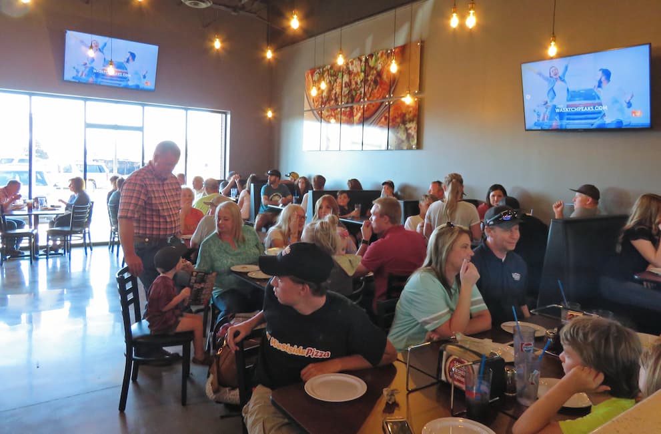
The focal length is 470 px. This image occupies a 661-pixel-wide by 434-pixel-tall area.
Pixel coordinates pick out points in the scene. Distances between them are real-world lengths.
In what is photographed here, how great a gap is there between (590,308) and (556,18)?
12.7 ft

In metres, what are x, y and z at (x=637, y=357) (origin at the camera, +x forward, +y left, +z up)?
(1.36, -0.89, -0.41)

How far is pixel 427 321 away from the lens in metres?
2.22

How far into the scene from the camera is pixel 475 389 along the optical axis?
147 cm

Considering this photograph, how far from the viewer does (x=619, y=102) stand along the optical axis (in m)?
5.27

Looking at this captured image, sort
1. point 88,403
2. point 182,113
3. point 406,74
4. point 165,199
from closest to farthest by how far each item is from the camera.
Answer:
point 88,403 < point 165,199 < point 406,74 < point 182,113

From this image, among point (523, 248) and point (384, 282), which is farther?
point (523, 248)

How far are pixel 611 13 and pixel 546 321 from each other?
4725mm

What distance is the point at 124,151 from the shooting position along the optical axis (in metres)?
9.80

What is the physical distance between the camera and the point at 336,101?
962cm

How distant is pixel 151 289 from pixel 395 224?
1.81 metres

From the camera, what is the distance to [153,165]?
3.91m

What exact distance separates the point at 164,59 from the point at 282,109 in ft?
9.33

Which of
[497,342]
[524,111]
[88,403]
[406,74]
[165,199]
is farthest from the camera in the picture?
[406,74]

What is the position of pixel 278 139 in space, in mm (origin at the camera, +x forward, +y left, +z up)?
(11570, 1283, 1916)

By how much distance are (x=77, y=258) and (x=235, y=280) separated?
5.66 m

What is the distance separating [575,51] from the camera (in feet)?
19.1

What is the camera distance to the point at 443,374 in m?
1.66

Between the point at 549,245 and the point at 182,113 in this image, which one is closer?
the point at 549,245

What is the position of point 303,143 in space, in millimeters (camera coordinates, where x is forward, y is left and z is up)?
(10711, 624, 1682)

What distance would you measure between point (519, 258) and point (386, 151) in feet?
19.2

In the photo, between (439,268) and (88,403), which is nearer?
(439,268)

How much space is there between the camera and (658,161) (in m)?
5.17
